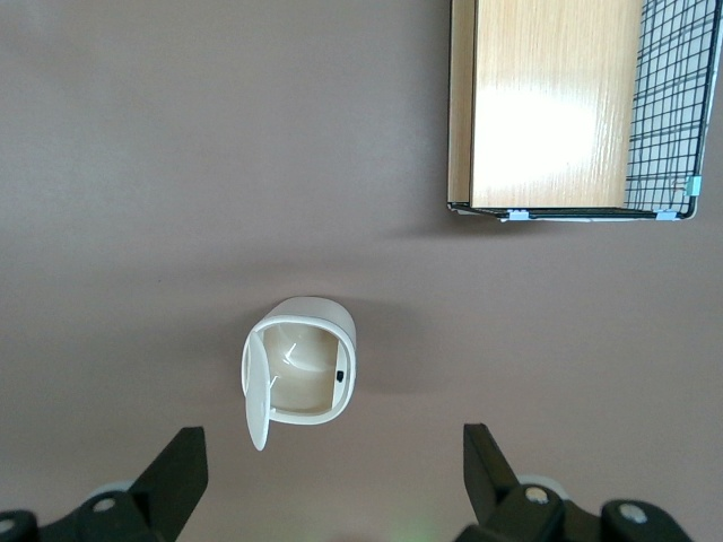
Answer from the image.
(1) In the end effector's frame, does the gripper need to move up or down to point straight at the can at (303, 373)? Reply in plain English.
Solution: For pointing at the can at (303, 373), the required vertical shift in gripper coordinates is down.
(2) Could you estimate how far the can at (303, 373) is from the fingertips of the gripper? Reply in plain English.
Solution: Measured from the fingertips, the can at (303, 373) is 433 millimetres away.
